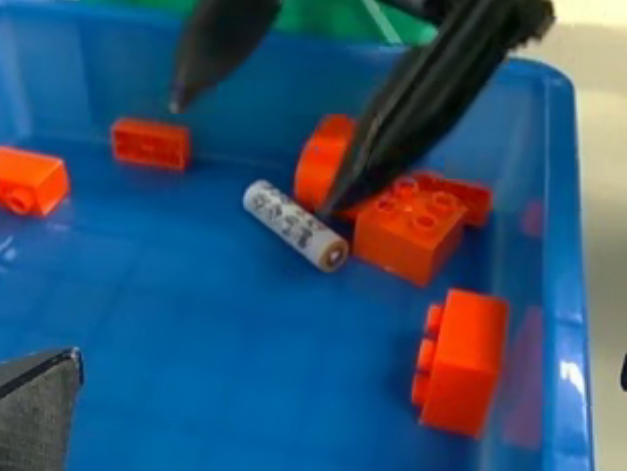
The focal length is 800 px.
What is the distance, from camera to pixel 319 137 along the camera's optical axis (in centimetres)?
30.2

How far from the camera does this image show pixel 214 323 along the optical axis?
26.5cm

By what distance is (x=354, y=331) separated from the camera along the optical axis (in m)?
0.264

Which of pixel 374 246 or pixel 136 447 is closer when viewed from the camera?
pixel 136 447

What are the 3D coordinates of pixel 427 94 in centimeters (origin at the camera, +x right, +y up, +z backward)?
(3.0, 3.7, -21.9)

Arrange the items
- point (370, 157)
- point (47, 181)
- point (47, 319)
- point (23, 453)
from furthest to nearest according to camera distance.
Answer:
1. point (47, 181)
2. point (47, 319)
3. point (370, 157)
4. point (23, 453)

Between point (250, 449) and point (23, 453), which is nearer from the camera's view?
point (23, 453)

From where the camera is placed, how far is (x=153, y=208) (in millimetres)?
310

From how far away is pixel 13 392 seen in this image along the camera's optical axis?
7.8cm

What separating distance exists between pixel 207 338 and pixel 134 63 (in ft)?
0.410

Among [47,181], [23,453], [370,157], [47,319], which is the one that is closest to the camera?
[23,453]

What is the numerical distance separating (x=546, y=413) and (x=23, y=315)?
0.173 meters

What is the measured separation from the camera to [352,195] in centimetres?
23.3

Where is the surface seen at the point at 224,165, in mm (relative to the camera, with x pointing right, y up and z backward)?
(-37, 28, -333)

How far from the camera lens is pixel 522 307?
22.6 centimetres

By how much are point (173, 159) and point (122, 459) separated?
144 millimetres

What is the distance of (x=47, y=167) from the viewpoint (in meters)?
0.301

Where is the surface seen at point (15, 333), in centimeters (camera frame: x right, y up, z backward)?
(-9.8, -3.2, -25.5)

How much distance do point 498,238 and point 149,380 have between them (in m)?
0.135

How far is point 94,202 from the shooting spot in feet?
1.023

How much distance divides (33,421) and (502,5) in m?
0.177

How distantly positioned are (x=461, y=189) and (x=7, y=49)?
7.47 inches
